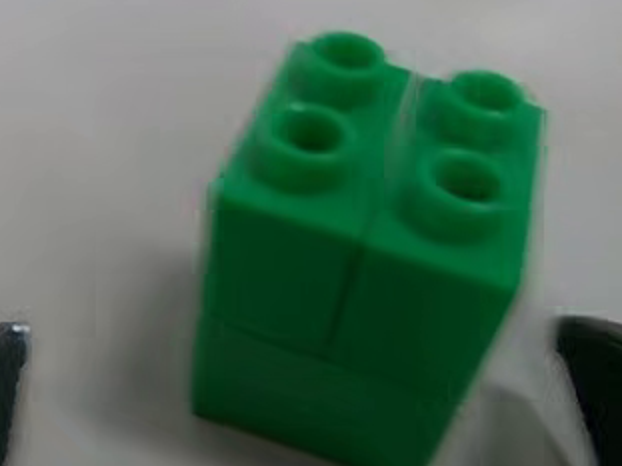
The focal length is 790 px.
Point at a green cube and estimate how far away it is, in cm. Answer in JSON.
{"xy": [375, 257], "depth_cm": 8.2}
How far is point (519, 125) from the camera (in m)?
0.094
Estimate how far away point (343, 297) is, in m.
0.087
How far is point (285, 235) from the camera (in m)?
0.083
